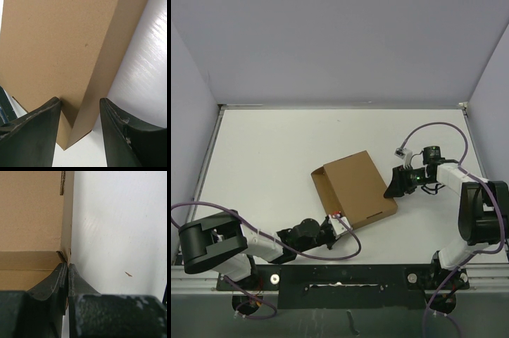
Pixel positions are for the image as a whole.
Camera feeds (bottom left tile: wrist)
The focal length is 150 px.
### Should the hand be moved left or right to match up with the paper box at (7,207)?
left

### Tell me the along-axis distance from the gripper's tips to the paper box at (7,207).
47 mm

